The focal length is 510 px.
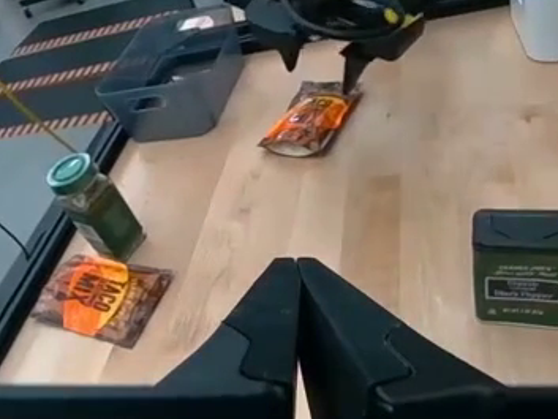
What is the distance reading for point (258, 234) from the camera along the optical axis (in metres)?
0.48

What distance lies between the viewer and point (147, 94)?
0.59 meters

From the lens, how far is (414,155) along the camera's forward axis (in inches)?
19.56

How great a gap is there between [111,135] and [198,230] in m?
0.23

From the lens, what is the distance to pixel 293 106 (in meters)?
0.60

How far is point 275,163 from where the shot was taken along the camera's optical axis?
549mm

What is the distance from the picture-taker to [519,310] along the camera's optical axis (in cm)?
34.2

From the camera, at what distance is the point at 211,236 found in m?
0.50

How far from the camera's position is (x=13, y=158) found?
259.7 cm

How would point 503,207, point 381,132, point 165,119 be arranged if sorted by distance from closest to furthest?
point 503,207 → point 381,132 → point 165,119

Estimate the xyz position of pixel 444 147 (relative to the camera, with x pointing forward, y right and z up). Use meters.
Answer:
(0.494, 0.156, 0.059)

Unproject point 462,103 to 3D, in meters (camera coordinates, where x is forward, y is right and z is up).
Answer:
(0.532, 0.186, 0.108)

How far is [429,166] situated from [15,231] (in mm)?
2086

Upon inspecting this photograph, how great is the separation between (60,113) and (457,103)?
8.881ft

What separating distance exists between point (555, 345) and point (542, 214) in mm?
91

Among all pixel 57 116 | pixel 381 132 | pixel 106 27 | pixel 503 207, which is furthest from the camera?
pixel 106 27

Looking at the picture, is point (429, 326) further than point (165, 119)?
No

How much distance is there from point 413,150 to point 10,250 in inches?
78.10

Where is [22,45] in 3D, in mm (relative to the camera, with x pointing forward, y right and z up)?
(3842, -2007, 1288)

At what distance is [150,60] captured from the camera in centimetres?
72.7

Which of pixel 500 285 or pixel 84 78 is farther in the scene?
pixel 84 78

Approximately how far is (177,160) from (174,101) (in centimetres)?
6.9

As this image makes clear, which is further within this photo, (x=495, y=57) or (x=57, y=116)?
(x=57, y=116)
